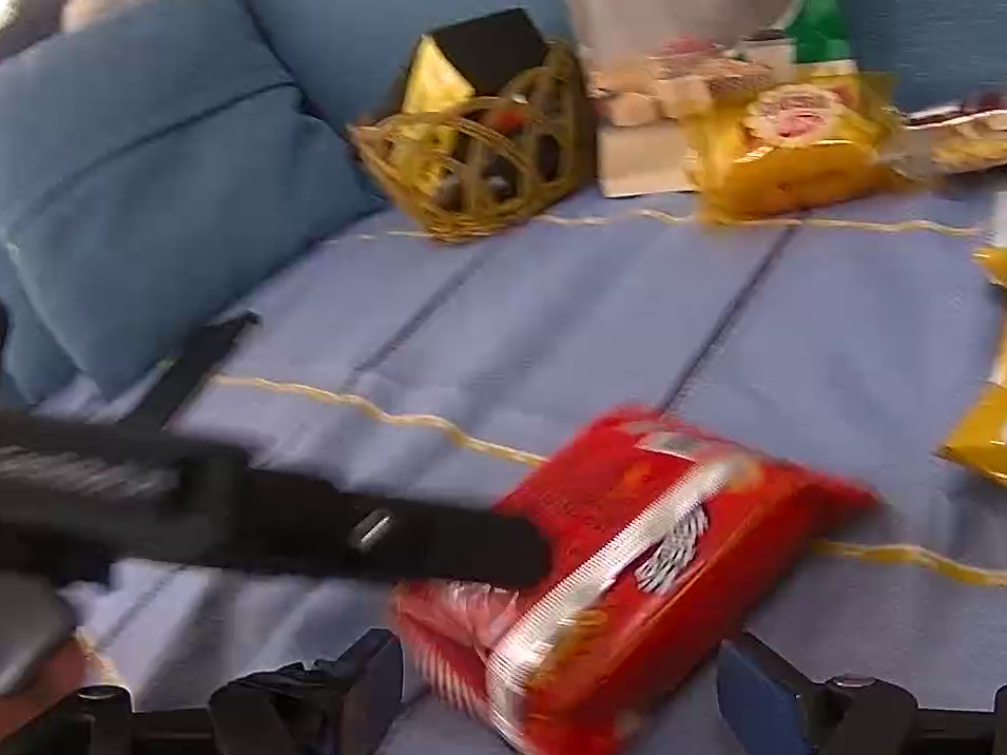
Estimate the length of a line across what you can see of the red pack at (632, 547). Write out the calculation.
Actual size ≈ 8.6 cm
Endpoints: (473, 712), (734, 443)
Size in the image = √((734 − 473)² + (712 − 443)²) = 375 px
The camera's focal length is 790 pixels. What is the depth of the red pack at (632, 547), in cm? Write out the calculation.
Depth = focal length × actual size ÷ size in the image = 790 × 8.6 ÷ 375 = 18.1 cm
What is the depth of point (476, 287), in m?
0.380
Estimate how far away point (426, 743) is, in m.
0.183
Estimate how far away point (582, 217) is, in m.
0.396
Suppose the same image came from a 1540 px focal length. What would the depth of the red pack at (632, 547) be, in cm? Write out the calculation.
Depth = focal length × actual size ÷ size in the image = 1540 × 8.6 ÷ 375 = 35.3 cm
